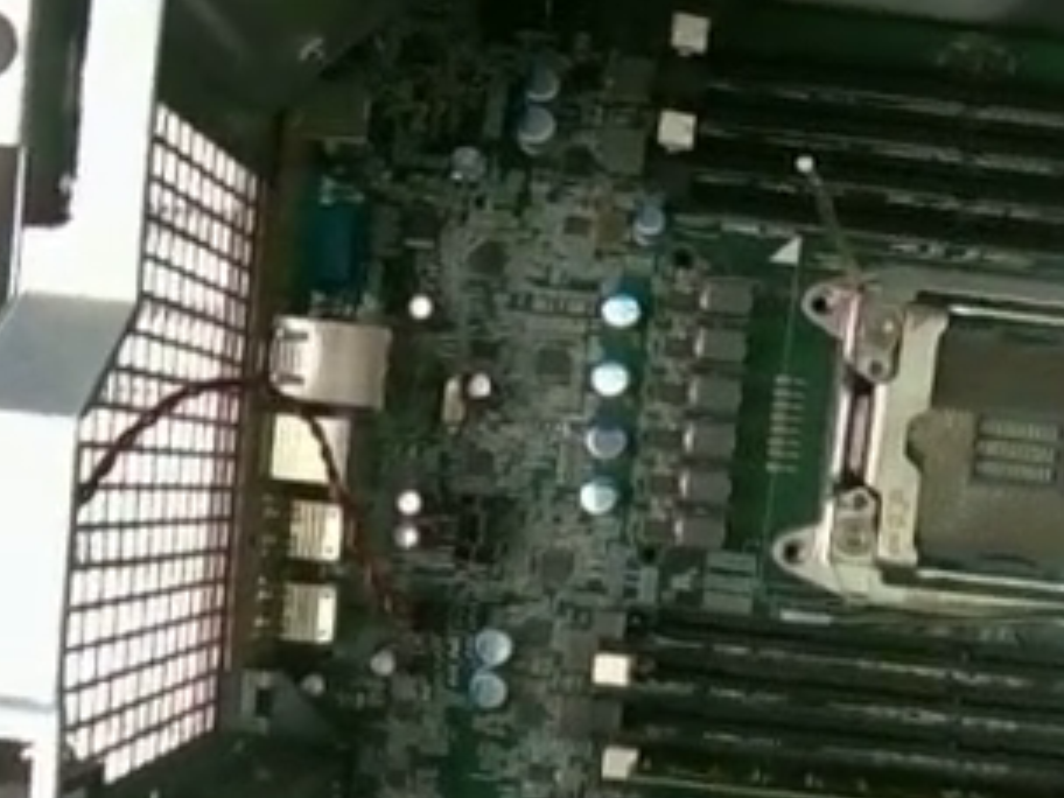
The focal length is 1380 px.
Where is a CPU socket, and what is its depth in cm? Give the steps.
Pixel: (1020, 449)
Edge pixels: (997, 611), (1033, 284)
Apparent size = √((1033 - 997)² + (611 - 284)²) = 329 px
True size ≈ 7.4 cm
Depth = focal length × true size / apparent size = 1380 × 7.4 / 329 = 31.0 cm
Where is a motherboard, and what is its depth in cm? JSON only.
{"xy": [904, 523], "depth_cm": 31.1}
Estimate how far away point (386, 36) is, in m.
0.31
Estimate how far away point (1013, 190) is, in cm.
30.7
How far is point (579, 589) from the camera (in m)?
0.32
